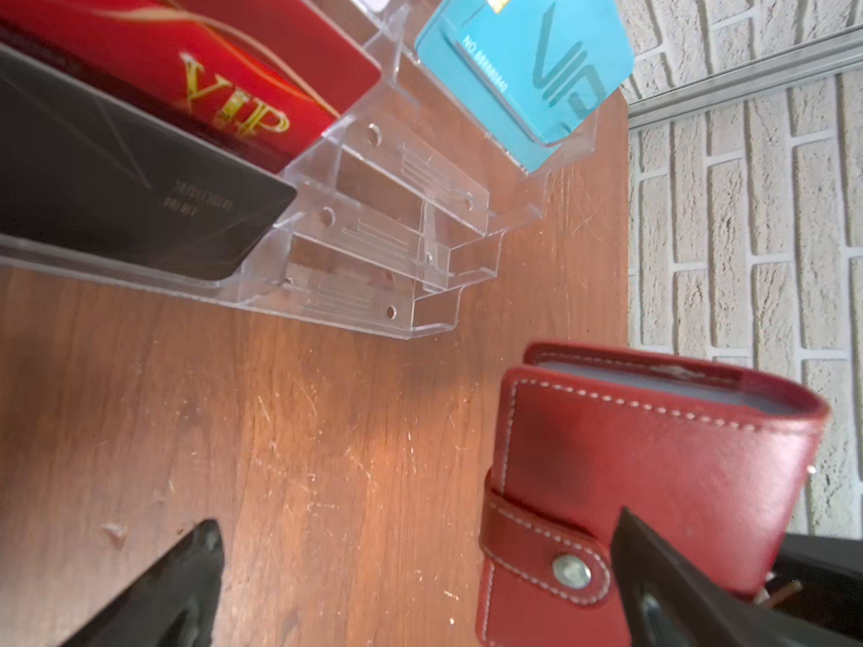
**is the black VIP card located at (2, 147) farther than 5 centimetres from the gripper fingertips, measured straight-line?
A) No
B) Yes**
B)

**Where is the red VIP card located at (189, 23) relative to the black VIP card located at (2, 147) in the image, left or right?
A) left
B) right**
B)

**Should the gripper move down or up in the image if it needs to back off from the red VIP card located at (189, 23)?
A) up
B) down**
B)

